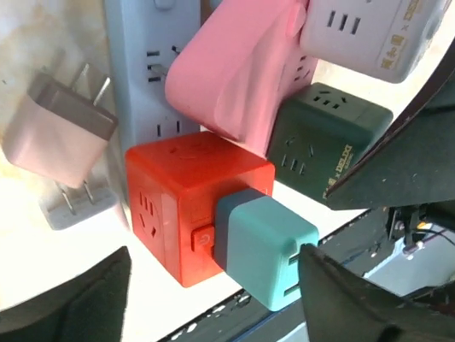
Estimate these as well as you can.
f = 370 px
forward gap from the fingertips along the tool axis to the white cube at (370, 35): 3.6 inches
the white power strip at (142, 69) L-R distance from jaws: left by 1.5 inches
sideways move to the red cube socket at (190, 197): left by 0.5 inches
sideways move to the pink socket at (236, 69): right by 0.3 inches
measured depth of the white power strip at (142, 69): 7.4 inches
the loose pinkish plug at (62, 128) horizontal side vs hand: left
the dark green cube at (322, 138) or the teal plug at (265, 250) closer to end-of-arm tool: the teal plug
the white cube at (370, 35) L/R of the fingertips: right
